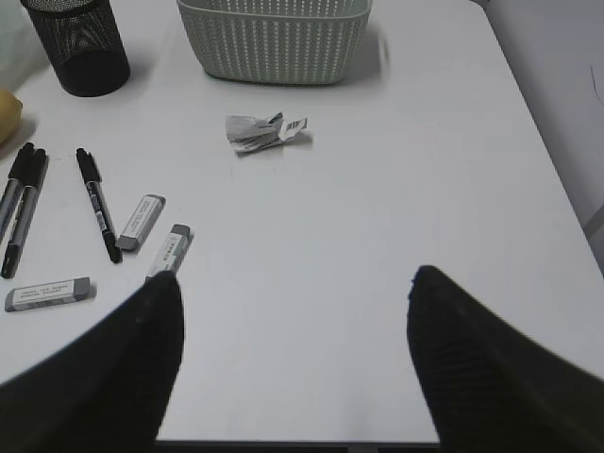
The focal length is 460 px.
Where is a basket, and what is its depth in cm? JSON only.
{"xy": [265, 41], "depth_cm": 46.2}
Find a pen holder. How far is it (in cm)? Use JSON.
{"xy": [78, 33], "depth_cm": 44.7}
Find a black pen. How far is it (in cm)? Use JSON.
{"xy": [91, 175], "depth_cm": 41.8}
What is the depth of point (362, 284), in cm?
36.6
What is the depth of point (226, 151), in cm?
45.0
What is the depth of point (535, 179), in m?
0.44
